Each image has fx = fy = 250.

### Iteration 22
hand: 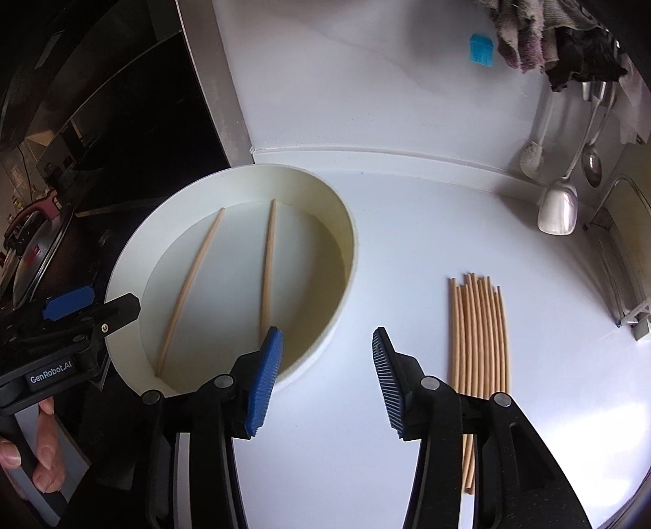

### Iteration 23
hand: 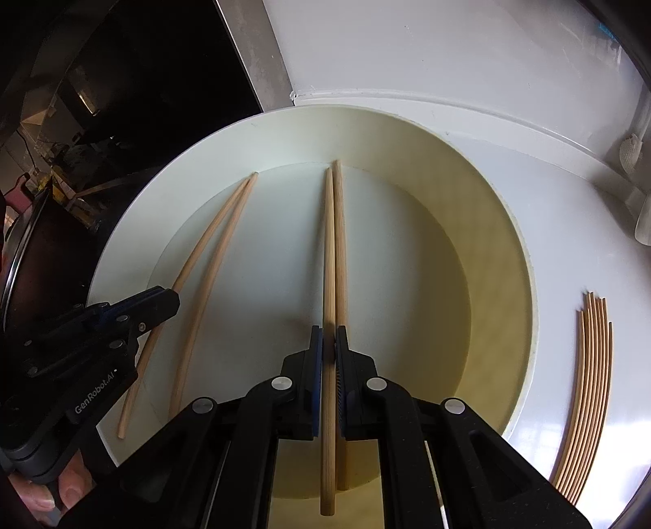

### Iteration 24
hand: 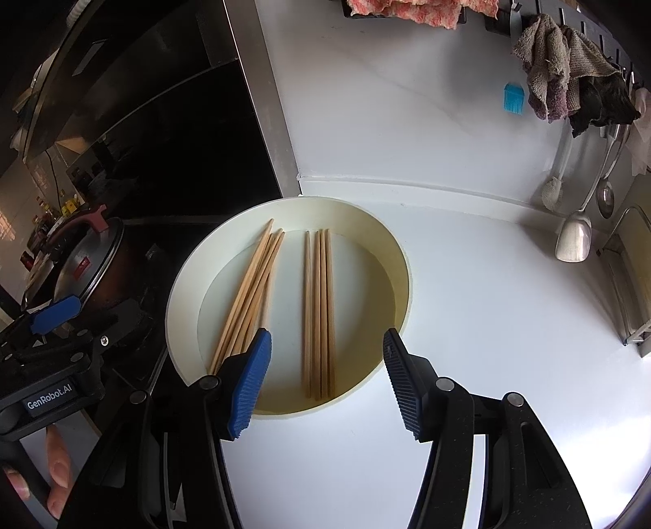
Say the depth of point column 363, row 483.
I'd estimate 19.3 cm.
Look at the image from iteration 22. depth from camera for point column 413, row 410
Roughly 7.0 cm from the viewpoint.
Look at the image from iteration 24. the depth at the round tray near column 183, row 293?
That's 29.7 cm.
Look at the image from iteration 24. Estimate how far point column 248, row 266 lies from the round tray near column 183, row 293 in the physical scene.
Looks like 10.4 cm.
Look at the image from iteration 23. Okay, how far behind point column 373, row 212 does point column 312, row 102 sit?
About 8.5 cm further away.
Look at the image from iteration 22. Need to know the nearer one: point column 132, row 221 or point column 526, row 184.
Pretty sure it's point column 526, row 184.
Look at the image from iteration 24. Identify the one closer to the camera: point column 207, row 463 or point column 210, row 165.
Point column 207, row 463 is in front.
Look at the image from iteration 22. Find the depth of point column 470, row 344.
I'd say 22.1 cm.
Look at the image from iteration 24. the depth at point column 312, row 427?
Maybe 24.0 cm.
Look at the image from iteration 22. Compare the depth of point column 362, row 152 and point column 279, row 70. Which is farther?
It's point column 362, row 152.
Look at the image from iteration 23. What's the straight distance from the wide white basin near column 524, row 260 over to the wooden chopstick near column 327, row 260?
Roughly 11.5 cm in a straight line.
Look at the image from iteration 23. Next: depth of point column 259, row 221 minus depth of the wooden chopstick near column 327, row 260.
Around 3.3 cm, I think.
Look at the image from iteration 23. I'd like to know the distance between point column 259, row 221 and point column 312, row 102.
roughly 19.1 cm
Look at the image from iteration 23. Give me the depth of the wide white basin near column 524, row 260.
Somewhere near 8.5 cm.
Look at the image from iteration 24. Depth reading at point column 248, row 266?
About 35.7 cm from the camera.
